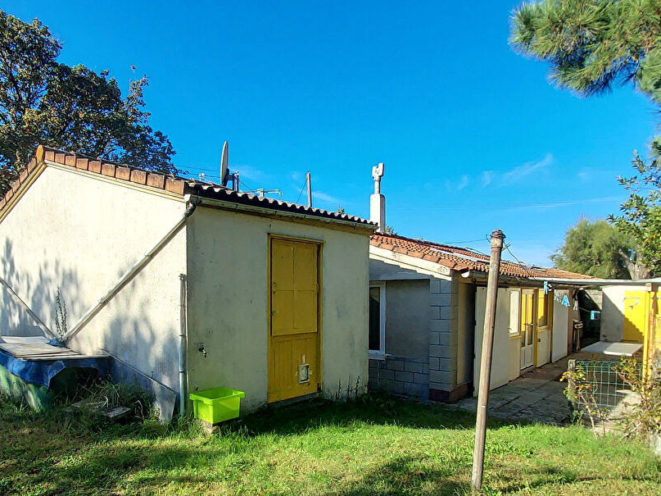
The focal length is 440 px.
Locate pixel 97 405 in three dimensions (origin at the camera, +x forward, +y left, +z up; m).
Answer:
(5.20, 3.11, -2.08)

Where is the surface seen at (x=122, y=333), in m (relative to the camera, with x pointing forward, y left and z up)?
(5.97, 3.07, -1.26)

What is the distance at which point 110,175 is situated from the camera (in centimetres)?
624

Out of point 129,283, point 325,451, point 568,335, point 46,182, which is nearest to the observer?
point 325,451

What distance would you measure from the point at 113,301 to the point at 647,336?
1023 cm

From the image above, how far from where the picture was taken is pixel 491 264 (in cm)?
406

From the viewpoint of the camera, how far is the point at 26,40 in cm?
1612

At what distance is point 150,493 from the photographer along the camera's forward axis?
3.34 metres

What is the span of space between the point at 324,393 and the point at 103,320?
3678 mm

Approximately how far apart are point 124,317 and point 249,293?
1.87m

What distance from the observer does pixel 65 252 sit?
279 inches

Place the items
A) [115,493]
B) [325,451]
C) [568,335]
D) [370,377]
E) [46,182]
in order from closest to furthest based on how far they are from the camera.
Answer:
[115,493] → [325,451] → [46,182] → [370,377] → [568,335]

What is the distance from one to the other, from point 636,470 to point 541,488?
118cm

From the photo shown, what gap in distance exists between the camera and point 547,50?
19.4 feet

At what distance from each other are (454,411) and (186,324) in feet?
16.3

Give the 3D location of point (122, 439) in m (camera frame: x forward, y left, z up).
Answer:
(4.65, 2.49, -2.27)

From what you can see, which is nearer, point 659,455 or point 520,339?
point 659,455

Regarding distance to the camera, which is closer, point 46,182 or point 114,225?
point 114,225

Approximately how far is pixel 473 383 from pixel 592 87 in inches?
216

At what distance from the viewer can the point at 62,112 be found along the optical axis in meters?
16.8

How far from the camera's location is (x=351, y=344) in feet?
25.1

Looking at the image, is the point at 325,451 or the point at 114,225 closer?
the point at 325,451

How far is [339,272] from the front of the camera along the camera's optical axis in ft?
24.9
